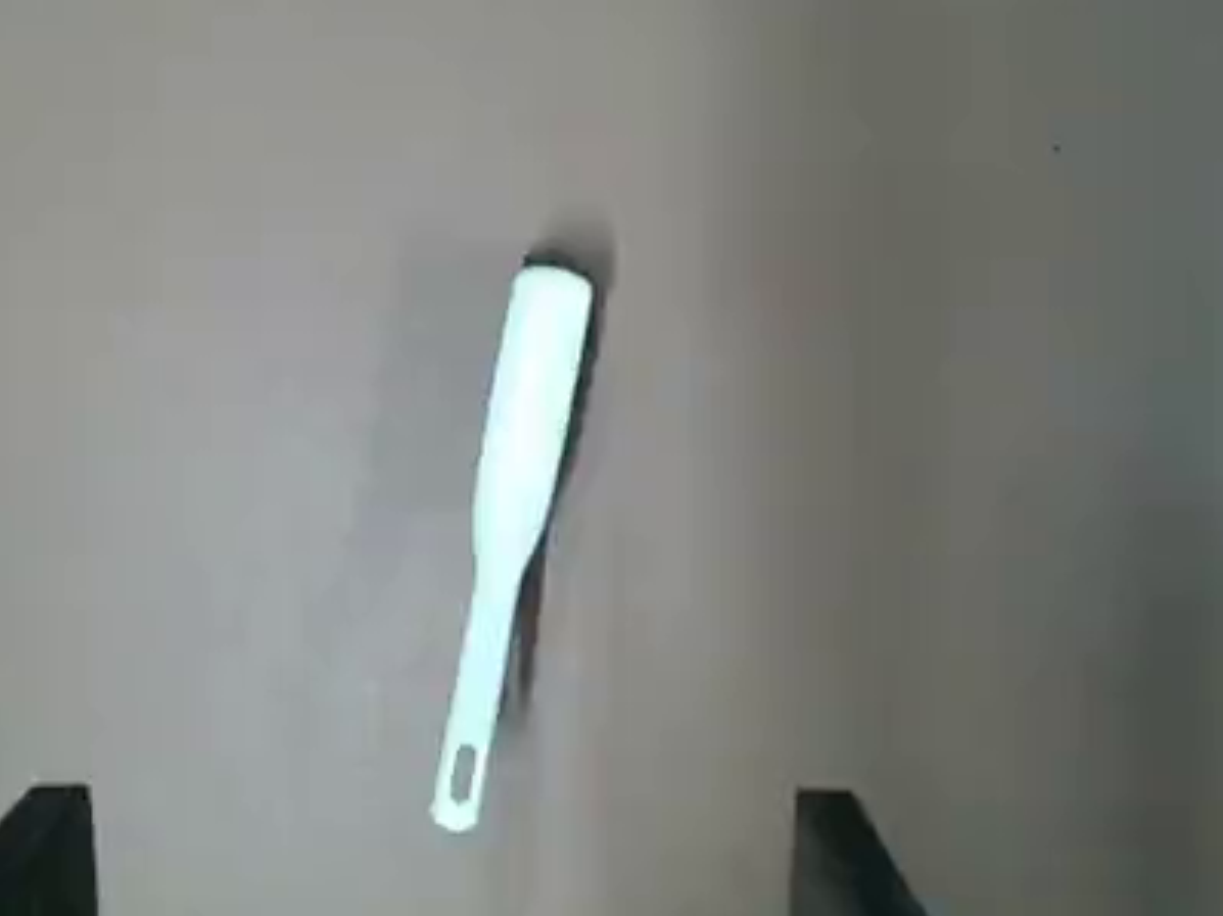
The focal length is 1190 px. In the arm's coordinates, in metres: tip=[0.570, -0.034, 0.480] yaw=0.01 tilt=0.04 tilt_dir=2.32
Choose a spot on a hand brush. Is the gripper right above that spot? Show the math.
Hand brush: pixel (516, 531)
Going straight down, the gripper lands at: (535, 439)
Offset right in the picture ≈ -0.009 m
Offset up in the picture ≈ -0.047 m
Picture right, in the arm's axes = (cos(yaw), sin(yaw)) = (cos(0.01), sin(0.01)) = (1.000, 0.010)
Picture up, in the arm's axes = (-sin(yaw), cos(yaw)) = (-0.010, 1.000)
Move = offset right * picture right + offset up * picture up = -0.009 * (1.000, 0.010) + (-0.047) * (-0.010, 1.000) = (-0.009, -0.047) m
New position = tip + move = (0.570, -0.034) + (-0.009, -0.047) = (0.561, -0.081) m
Length of the move = sqrt((-0.009)^2 + (-0.047)^2) = 0.048 m
Lined up (within 0.02 m)? 0.048 >= 0.02, so no
